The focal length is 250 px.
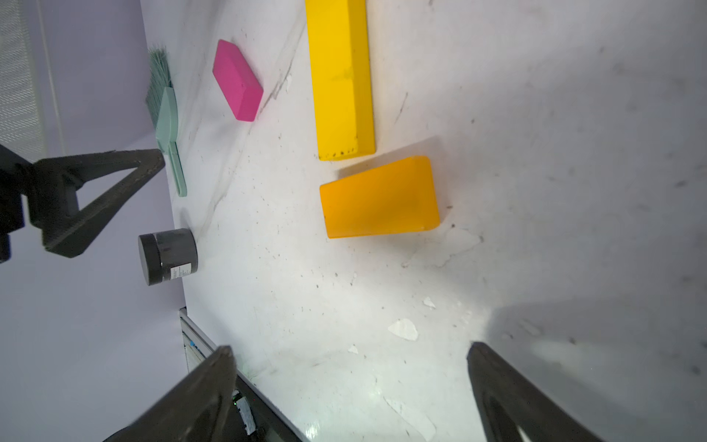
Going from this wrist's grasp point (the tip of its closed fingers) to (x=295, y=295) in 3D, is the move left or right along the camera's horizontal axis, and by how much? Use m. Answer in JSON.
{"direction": "left", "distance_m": 0.044}

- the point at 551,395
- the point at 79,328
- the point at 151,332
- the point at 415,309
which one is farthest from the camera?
the point at 151,332

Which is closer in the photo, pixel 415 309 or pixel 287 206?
pixel 415 309

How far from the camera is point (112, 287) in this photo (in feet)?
1.473

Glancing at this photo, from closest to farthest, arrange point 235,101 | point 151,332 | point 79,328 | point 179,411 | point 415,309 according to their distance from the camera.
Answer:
point 179,411
point 415,309
point 235,101
point 79,328
point 151,332

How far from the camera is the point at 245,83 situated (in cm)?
18.7

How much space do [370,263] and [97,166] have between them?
199 mm

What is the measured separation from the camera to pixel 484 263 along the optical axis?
0.100 m

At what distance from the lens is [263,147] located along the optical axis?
206 millimetres

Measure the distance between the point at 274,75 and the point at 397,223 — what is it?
0.483ft

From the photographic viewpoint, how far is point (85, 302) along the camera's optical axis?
1.403 ft

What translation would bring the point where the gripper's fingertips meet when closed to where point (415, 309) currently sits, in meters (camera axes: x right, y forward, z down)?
(0.033, 0.030, -0.007)

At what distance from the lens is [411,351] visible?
5.13 inches

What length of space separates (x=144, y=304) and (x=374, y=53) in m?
0.595

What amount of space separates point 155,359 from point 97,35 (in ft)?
1.835

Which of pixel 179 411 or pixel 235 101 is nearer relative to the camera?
pixel 179 411

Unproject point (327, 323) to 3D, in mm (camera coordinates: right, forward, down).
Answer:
(-15, 177, 71)

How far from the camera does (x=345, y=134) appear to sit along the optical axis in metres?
0.123

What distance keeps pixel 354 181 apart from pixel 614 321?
0.337 ft

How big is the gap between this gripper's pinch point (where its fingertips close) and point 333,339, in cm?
8.5

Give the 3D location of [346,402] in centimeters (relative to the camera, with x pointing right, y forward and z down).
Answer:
(-0.1, 17.3, 12.1)

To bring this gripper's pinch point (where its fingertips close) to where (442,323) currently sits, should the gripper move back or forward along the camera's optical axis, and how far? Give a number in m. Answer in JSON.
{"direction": "forward", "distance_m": 0.021}

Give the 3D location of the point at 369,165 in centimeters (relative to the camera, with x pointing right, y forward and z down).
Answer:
(1.1, 13.3, -2.6)

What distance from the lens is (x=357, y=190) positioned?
0.396ft

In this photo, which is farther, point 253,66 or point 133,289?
point 133,289

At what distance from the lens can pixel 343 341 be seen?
16.7 centimetres

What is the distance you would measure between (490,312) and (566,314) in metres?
0.024
